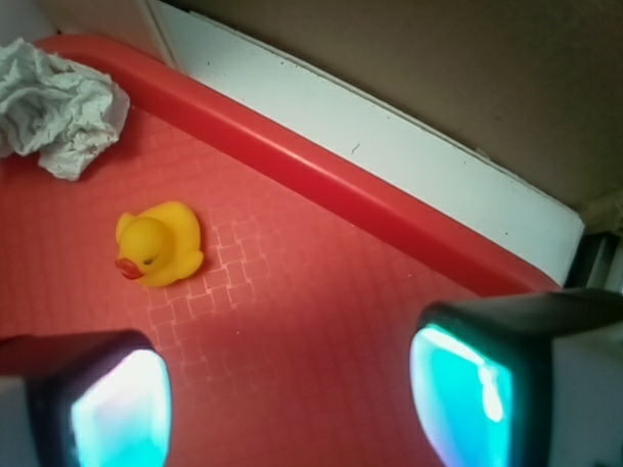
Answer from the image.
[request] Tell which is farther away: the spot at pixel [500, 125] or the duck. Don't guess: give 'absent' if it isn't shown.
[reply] spot at pixel [500, 125]
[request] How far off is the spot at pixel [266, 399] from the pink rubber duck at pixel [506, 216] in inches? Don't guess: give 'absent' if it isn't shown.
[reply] absent
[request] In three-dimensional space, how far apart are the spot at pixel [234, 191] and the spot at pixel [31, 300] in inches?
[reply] 3.8
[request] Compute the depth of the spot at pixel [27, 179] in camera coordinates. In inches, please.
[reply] 5.2
